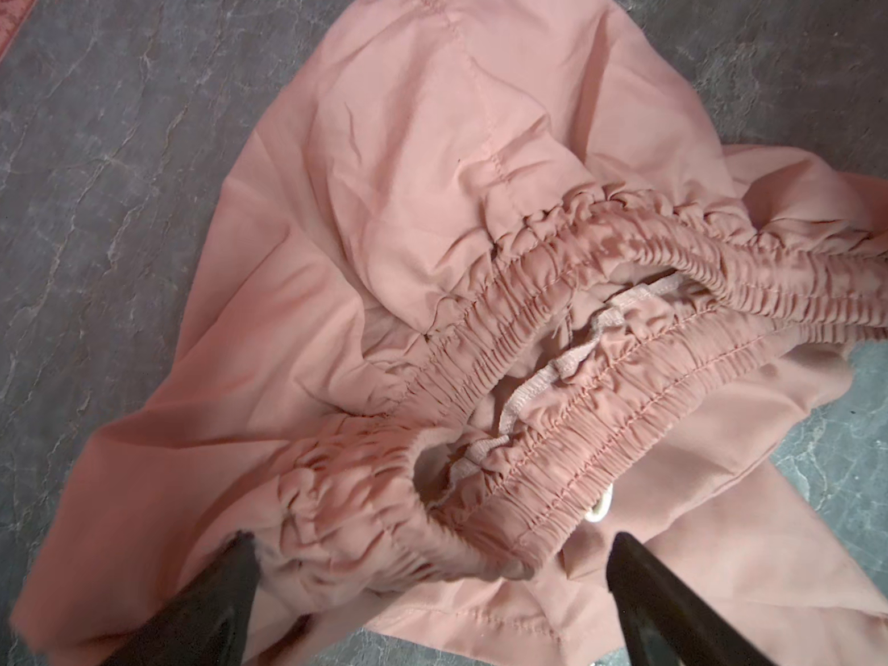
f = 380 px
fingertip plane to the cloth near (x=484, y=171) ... 10cm
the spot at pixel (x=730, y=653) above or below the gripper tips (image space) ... below
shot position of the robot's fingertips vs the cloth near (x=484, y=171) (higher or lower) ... lower
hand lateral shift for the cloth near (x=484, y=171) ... right: 2cm
